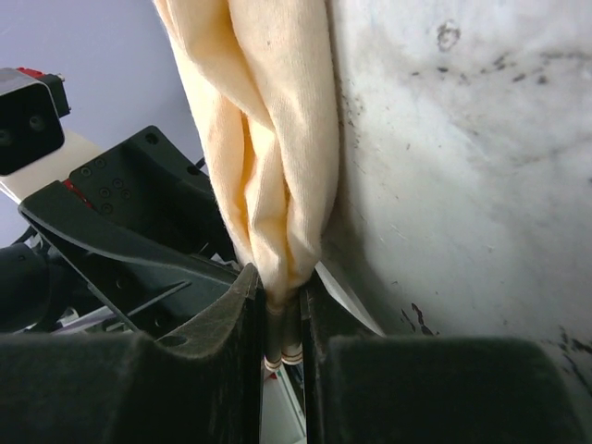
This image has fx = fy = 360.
How far are you from the cloth at (x=253, y=57)? Measure from the fingertips. Roughly is fine.
My estimate: 90 mm.
